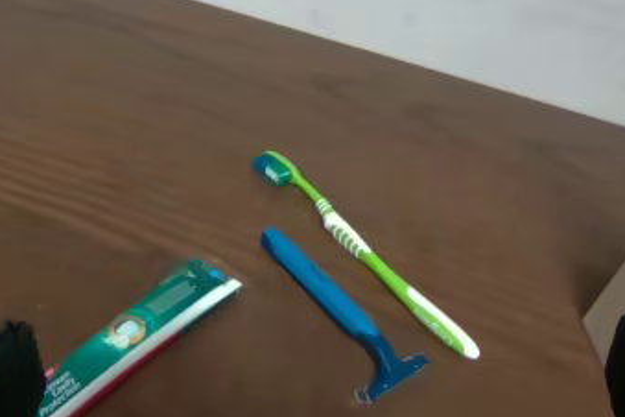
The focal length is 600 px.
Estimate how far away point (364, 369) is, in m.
0.293
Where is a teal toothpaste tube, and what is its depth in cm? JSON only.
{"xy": [198, 288], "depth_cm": 29.4}
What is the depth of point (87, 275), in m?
0.299
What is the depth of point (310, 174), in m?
0.417
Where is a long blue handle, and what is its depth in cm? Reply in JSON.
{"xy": [349, 316], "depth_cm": 29.8}
